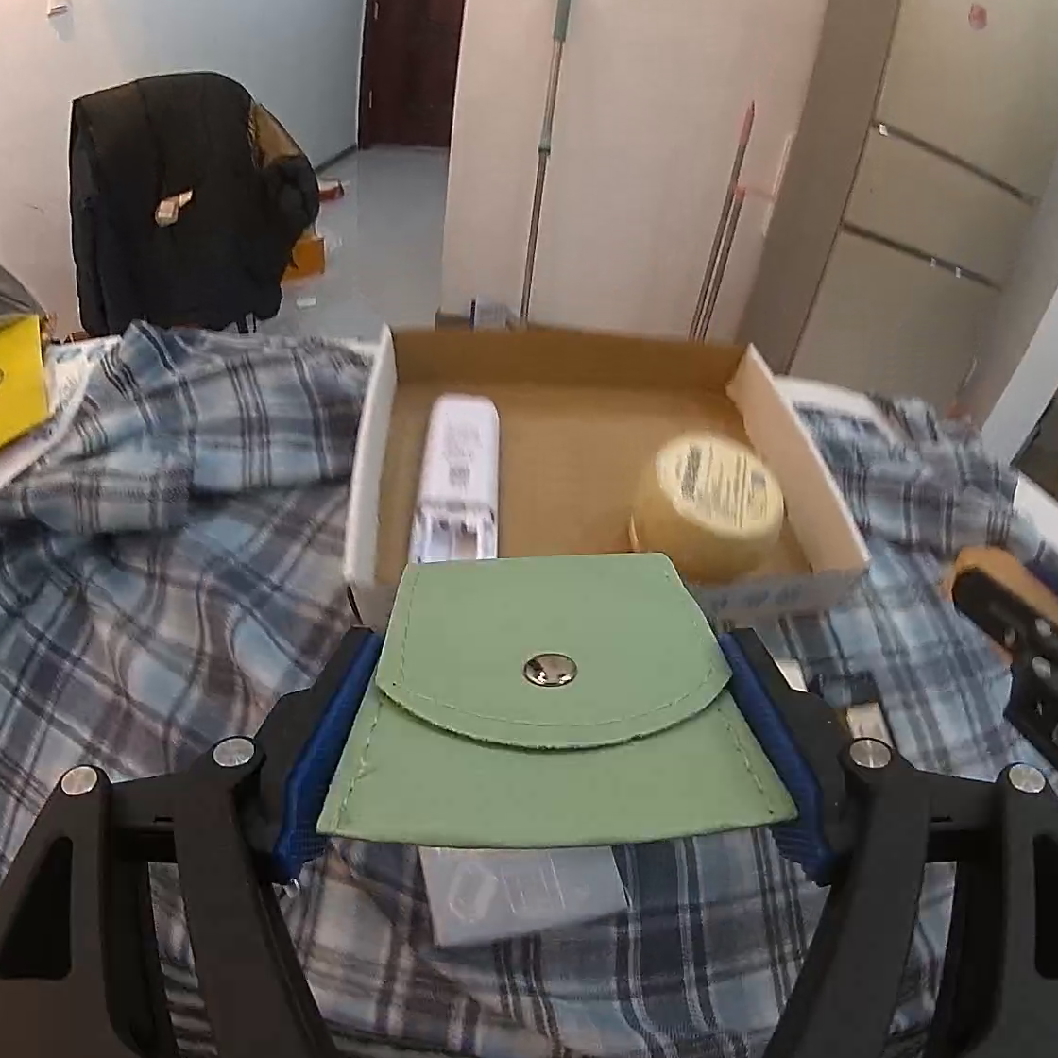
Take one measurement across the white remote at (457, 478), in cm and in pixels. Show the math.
True span ≈ 3.8 cm
Edge pixels: (420, 478), (498, 479)
Span in pixels = √((498 − 420)² + (479 − 478)²) = 78 px
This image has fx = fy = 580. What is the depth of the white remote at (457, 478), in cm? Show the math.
Depth = focal length × true span / span in pixels = 580 × 3.8 / 78 = 28.3 cm
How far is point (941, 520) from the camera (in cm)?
31.7
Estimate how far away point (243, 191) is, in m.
1.06
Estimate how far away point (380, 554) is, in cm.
26.6
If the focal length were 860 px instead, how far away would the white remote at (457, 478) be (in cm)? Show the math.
Depth = focal length × true span / span in pixels = 860 × 3.8 / 78 = 41.9 cm
